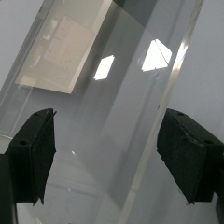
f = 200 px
**Point (96, 16): more than 9 cm from the lens or not? Reply YES or NO.**
YES

**Could you estimate how far the plate at pixel (112, 116) is from the camera?**
15.8 cm

**I want to know how far point (102, 60) is from the plate at pixel (112, 116).**
5.7 cm

**Point (165, 173) from point (79, 103), distance?**
9.3 cm

